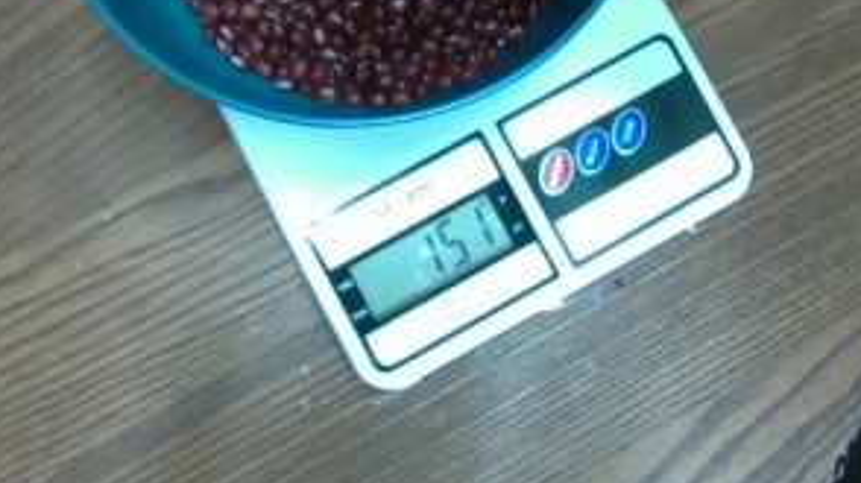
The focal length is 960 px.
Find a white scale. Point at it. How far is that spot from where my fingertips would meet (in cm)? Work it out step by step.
Where the fingertips would meet: pixel (397, 450), depth ≈ 9.5 cm
White scale: pixel (467, 212), depth ≈ 32.1 cm
Ahead = object depth - fingertip depth = 32.1 - 9.5 = 22.6 cm
Right of the fingertips ≈ 2.1 cm
Down from the fingertips ≈ -0.1 cm
Distance = √(ahead² + right² + down²) = √(22.6² + 2.1² + (-0.1)²) = 22.7 cm
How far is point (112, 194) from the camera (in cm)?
33.9
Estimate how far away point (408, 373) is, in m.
0.313
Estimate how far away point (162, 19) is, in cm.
29.2
